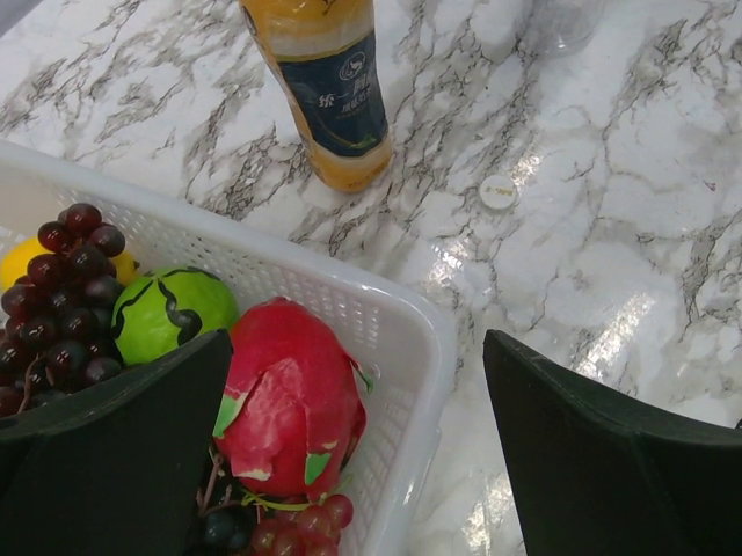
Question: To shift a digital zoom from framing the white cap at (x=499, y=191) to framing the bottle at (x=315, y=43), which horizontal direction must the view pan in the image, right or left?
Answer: left

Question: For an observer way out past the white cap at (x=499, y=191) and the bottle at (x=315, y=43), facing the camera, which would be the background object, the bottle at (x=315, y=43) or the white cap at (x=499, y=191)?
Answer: the bottle

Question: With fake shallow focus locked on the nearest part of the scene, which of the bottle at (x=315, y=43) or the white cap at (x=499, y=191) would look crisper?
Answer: the bottle

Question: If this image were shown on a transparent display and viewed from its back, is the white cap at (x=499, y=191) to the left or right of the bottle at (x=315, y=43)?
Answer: left

